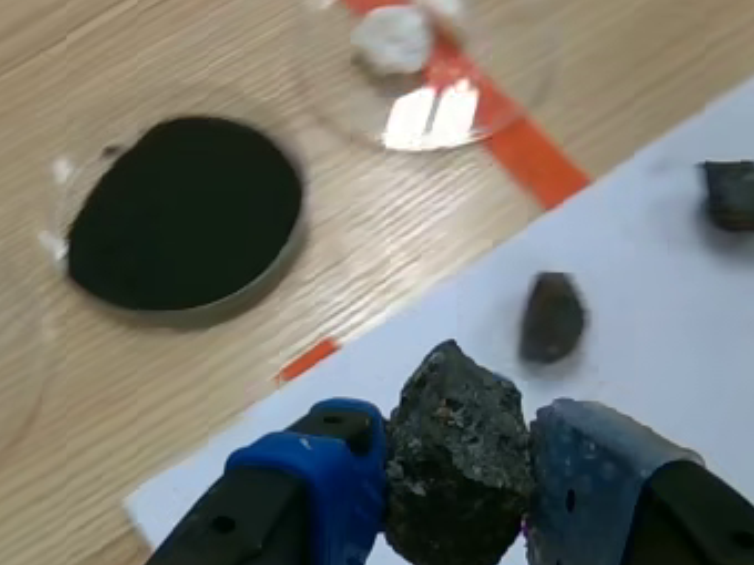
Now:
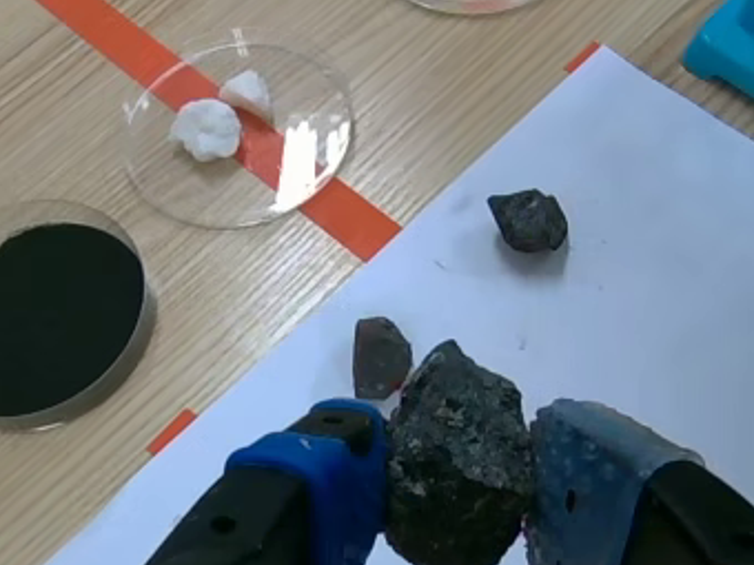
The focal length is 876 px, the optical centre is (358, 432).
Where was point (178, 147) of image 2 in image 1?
[357, 55]
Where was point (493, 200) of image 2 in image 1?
[708, 166]
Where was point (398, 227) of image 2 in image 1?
[588, 178]
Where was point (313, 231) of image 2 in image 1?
[494, 168]
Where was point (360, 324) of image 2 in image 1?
[541, 277]
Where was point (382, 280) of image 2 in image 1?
[565, 233]
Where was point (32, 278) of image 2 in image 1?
[181, 168]
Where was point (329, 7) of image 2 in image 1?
out of view
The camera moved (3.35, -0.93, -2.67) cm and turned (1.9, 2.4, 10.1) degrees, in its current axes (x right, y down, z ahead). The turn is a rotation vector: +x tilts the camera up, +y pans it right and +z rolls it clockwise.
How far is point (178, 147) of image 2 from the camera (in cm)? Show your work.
In image 1: (357, 55)
Lens distortion: small
With the camera's turn undone = (357, 55) rotated by (-1.9, -2.4, -10.1) degrees = (258, 97)
Parallax in x = 258 - 178 = 80 px
Pixels from centre = 258 - 358 = -100 px
Depth = (focal length * move right - pixels from centre * move ahead) / parallax = (876 * 3.35 - (-100) * (-2.67)) / 80 = (2934.6 - 267) / 80 = 2667.6 / 80 = 33.3 cm
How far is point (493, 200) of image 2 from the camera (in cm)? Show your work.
In image 1: (708, 166)
Lens distortion: small
With the camera's turn undone = (708, 166) rotated by (-1.9, -2.4, -10.1) degrees = (615, 148)
Parallax in x = 615 - 493 = 122 px
Pixels from centre = 615 - 358 = 257 px
Depth = (focal length * move right - pixels from centre * move ahead) / parallax = (876 * 3.35 - 257 * (-2.67)) / 122 = (2934.6 - (-686.19)) / 122 = 3620.79 / 122 = 29.7 cm
